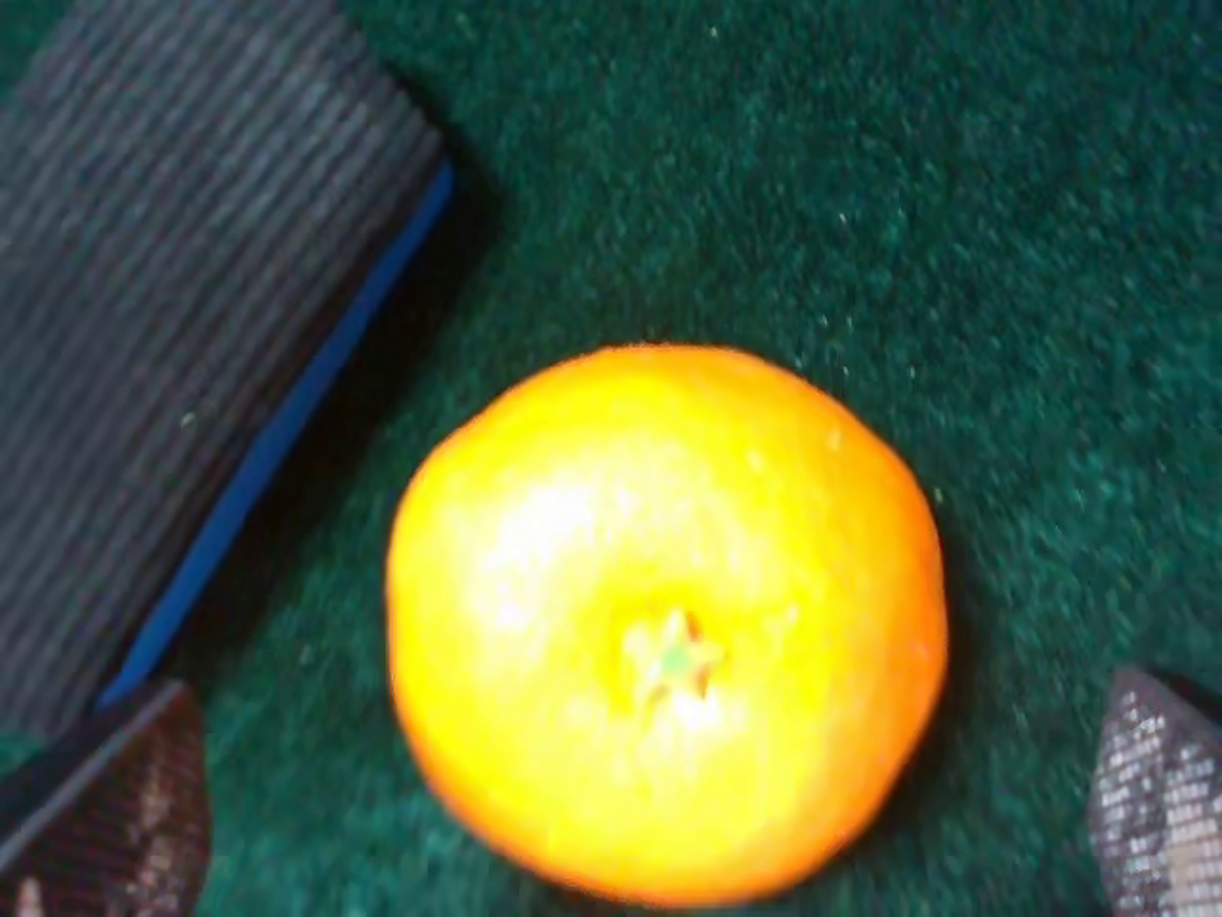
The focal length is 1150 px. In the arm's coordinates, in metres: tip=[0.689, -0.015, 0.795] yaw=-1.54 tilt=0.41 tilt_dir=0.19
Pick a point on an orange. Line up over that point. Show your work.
Orange: pixel (667, 619)
Spot straight below the gripper: (654, 735)
Gap right in the image ≈ 0.001 m
Gap up in the image ≈ 0.013 m
Image right, in the arm's axes = (cos(yaw), sin(yaw)) = (cos(-1.54), sin(-1.54)) = (0.031, -1.000)
Image up, in the arm's axes = (-sin(yaw), cos(yaw)) = (1.000, 0.031)
Move = gap right × image right + gap up × image up = 0.001 × (0.031, -1.000) + 0.013 × (1.000, 0.031) = (0.013, -0.001) m
Target = tip + move = (0.689, -0.015) + (0.013, -0.001) = (0.702, -0.016) m
Distance to move = √(0.013² + (-0.001)²) = 0.013 m
Lined up already (within 0.02 m)? 0.013 < 0.02, so yes
